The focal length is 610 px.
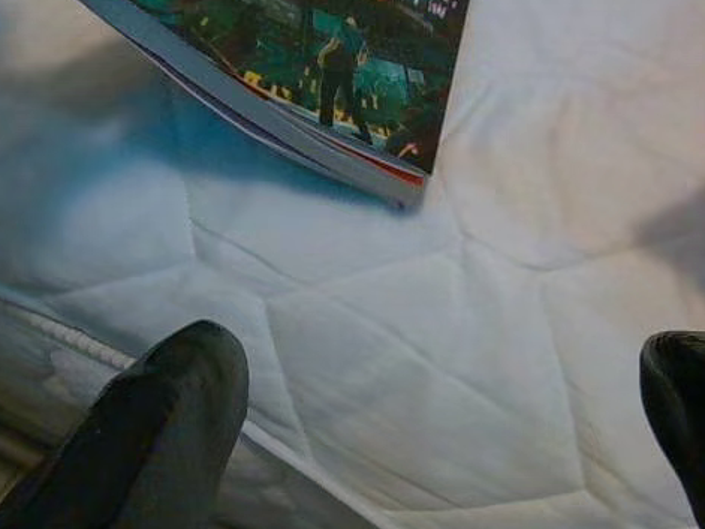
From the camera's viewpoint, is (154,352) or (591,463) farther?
(591,463)

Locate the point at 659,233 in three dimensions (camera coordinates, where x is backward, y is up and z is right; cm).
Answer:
(-25.2, 1.3, 13.0)

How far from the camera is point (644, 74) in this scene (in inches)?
11.68

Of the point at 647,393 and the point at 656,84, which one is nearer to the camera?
the point at 647,393

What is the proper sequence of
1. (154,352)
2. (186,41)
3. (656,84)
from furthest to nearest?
(656,84), (186,41), (154,352)

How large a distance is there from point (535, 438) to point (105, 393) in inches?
7.50

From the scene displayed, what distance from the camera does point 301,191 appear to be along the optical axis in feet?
0.85

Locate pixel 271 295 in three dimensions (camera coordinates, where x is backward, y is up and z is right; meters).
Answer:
(-0.248, -0.013, -0.032)

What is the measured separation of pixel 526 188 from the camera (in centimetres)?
25.5

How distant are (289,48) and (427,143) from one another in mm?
65

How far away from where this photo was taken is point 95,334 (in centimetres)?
29.0

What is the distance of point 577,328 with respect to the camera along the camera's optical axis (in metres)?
0.23

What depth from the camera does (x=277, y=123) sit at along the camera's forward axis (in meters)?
0.24

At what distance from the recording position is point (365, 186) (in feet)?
0.82

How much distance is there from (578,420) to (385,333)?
0.08 metres

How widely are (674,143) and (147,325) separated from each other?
0.25 meters

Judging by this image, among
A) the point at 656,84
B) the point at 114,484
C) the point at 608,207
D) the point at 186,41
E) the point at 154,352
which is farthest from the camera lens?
the point at 656,84

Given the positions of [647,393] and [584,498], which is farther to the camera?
[584,498]

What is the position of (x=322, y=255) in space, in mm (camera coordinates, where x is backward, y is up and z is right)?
(-246, 3, -12)

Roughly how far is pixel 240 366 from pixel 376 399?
5.97 inches

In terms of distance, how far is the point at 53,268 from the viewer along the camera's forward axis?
0.905ft

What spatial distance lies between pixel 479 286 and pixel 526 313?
0.02 metres

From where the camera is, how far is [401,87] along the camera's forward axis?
0.862 ft
